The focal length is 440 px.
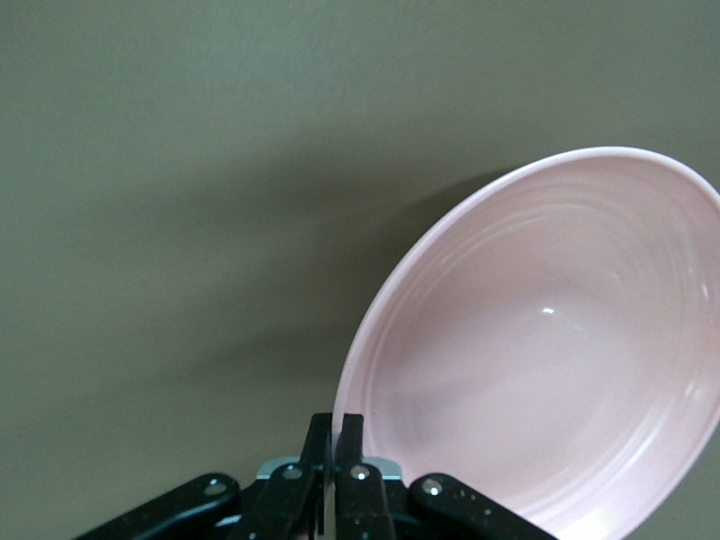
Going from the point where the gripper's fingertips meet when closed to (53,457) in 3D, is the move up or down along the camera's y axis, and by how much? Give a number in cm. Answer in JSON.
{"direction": "down", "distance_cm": 3.2}

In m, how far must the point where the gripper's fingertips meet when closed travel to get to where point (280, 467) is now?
0.05

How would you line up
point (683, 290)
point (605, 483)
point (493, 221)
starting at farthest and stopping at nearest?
point (605, 483), point (683, 290), point (493, 221)

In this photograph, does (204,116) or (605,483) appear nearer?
(204,116)

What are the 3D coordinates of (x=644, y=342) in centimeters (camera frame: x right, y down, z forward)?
(12.9, 3.1, 19.9)

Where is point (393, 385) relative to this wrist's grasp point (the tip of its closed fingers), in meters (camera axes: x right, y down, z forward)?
(0.022, -0.018, 0.010)

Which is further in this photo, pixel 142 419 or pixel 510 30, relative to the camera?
pixel 142 419

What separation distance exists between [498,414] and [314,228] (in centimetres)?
11.9

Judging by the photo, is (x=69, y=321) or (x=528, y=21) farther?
(x=69, y=321)

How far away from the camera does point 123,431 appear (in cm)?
22.1

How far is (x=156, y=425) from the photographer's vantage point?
222 millimetres

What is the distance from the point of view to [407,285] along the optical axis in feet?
0.51

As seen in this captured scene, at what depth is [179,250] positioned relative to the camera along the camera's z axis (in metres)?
0.19

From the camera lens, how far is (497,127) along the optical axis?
18.5cm

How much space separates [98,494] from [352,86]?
0.25 m

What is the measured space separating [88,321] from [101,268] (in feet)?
0.09

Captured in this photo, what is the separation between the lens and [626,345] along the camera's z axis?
0.20 metres

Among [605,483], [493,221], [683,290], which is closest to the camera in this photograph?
[493,221]

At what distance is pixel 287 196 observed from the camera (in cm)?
18.8

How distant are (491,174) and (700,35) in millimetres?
100

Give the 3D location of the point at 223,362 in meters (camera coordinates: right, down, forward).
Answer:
(-0.068, 0.043, 0.212)

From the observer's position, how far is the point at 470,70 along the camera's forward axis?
17.7 cm

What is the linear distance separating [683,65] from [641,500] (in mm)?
196

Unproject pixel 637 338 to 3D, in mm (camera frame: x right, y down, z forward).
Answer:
(125, 29, 198)

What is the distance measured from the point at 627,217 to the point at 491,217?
2.26 inches

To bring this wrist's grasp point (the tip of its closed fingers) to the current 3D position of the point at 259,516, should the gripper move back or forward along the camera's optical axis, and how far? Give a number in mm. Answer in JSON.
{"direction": "back", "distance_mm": 72}

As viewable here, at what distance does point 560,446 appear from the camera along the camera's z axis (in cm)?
20.9
